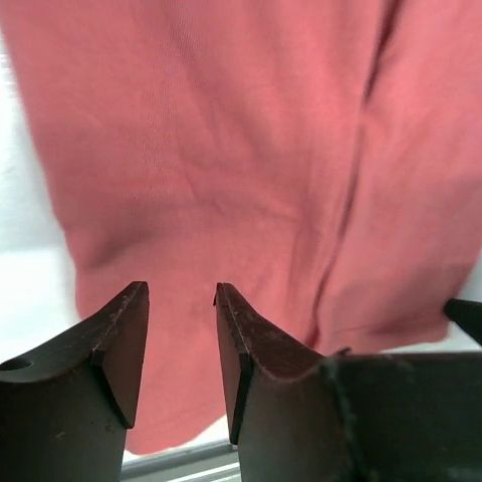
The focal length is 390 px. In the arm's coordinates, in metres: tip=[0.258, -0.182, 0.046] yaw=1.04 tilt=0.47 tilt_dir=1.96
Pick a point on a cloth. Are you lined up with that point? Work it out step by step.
Cloth: at (254, 151)
Where the gripper would land: (164, 252)
Gap right in the picture ≈ 0.038 m
Gap up in the picture ≈ 0.043 m
Picture right, in the arm's axes = (cos(yaw), sin(yaw)) = (cos(1.04), sin(1.04)) = (0.506, 0.862)
Picture up, in the arm's axes = (-sin(yaw), cos(yaw)) = (-0.862, 0.506)
Move = gap right × picture right + gap up × picture up = 0.038 × (0.506, 0.862) + 0.043 × (-0.862, 0.506) = (-0.018, 0.055) m
Goal = tip + move = (0.258, -0.182) + (-0.018, 0.055) = (0.240, -0.127) m
Length of the move = √((-0.018)² + 0.055²) = 0.058 m
Lined up (within 0.02 m)? 0.058 ≥ 0.02, so no
